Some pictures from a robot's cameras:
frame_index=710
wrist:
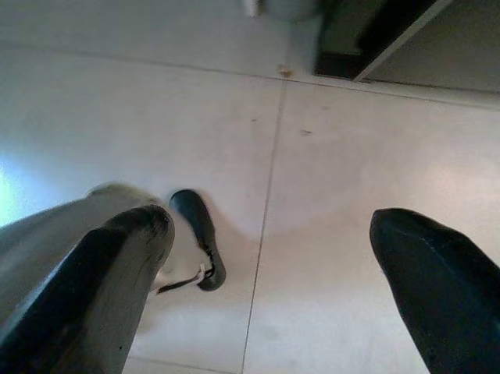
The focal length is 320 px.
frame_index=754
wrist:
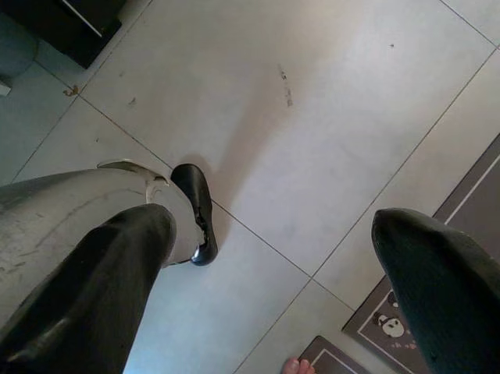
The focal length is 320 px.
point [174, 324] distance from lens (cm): 64.5
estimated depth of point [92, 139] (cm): 61.6
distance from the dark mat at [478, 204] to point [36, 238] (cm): 73.1
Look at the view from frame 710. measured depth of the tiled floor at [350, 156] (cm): 61.3
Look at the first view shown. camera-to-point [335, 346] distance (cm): 64.0
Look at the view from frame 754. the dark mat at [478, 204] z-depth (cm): 62.0
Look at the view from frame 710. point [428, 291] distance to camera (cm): 7.3
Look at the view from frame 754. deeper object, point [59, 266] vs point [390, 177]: point [390, 177]
